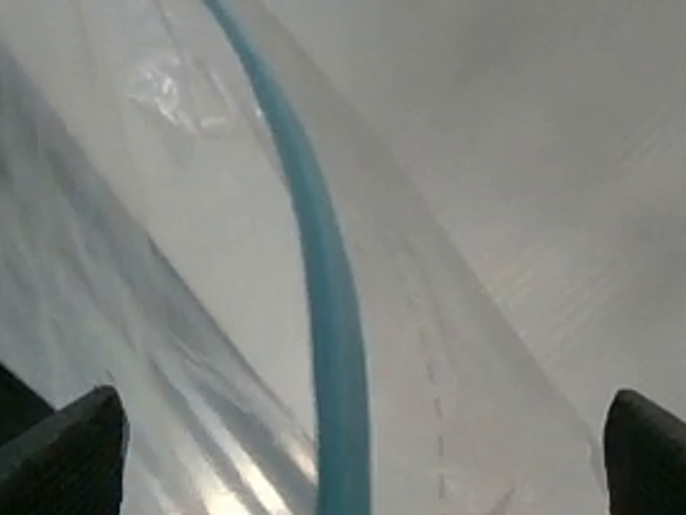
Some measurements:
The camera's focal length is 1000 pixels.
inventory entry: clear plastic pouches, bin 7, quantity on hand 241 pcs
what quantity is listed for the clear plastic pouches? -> the entry lists 241 pcs on hand.
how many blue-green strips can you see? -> just one
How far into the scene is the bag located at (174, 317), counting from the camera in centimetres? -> Relative to the camera, the bag located at (174, 317) sits at a depth of 47.0 cm.
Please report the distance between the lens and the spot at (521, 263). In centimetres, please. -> The spot at (521, 263) appears at a camera distance of 40.9 cm.
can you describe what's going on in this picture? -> it's a close-up of clear, shiny plastic with a curved teal strip running down through the middle. there's a pale grey surface on the right, and dark gripper tips poke in at the lower left and lower right corners.
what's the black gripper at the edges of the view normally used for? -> it's used for grabbing and holding things.
